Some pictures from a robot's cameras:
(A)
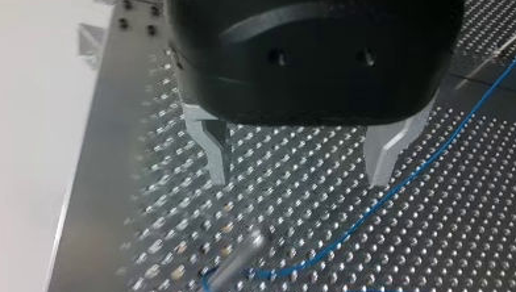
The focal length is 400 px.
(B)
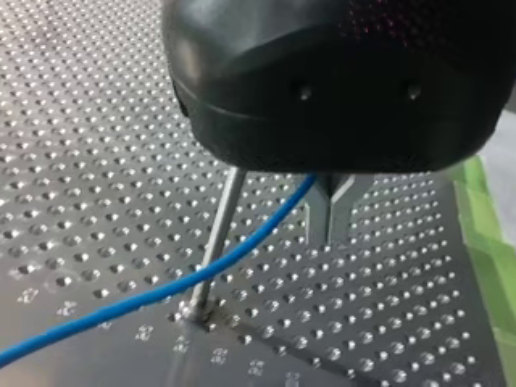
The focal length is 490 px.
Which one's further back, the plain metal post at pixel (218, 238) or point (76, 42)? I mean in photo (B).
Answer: Point (76, 42)
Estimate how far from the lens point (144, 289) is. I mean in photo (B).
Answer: 10.8 in
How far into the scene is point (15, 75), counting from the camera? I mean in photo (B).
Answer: 16.5 in
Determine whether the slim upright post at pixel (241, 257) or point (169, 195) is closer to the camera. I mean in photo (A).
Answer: The slim upright post at pixel (241, 257)
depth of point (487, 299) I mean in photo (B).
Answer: 13.9 in
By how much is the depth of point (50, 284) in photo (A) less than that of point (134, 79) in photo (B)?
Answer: 7.1 in
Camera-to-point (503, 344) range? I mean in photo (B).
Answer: 12.5 in
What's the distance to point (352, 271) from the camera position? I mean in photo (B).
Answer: 13.2 in
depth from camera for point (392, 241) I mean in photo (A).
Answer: 16.2 in
